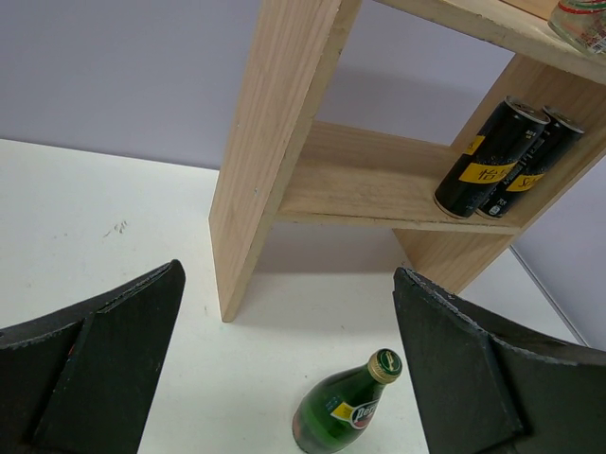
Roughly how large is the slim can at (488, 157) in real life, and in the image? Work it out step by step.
Real span ~ 14.9 cm
Edge pixels: (447, 212), (529, 106)
Span in the image = sqrt((529 - 447)**2 + (212 - 106)**2) = 134 px
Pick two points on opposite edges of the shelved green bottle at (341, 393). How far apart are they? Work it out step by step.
Real span ~ 5.8 cm
Edge pixels: (326, 378), (368, 421)
Span in the image = sqrt((368 - 326)**2 + (421 - 378)**2) = 60 px
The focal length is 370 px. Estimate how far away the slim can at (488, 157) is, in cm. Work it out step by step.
Distance from the camera = focal length * real span / span in the image = 370 * 14.9 / 134 = 41.1 cm
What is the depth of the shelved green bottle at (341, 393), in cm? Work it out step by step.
Distance from the camera = focal length * real span / span in the image = 370 * 5.8 / 60 = 35.8 cm
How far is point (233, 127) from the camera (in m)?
0.494
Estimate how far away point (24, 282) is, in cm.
45.1
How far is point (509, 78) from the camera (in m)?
0.549
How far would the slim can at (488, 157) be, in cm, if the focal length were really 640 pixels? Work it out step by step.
Distance from the camera = focal length * real span / span in the image = 640 * 14.9 / 134 = 71.2 cm
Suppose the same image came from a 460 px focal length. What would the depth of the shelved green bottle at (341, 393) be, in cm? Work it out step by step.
Distance from the camera = focal length * real span / span in the image = 460 * 5.8 / 60 = 44.5 cm
